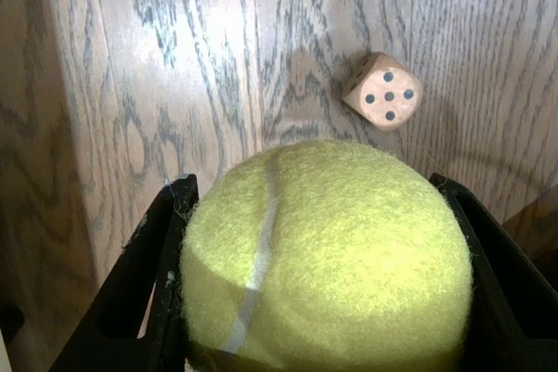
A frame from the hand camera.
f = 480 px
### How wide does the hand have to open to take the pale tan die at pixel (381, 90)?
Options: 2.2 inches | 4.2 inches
2.2 inches

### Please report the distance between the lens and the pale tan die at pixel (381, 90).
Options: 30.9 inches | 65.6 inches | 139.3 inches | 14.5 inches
14.5 inches

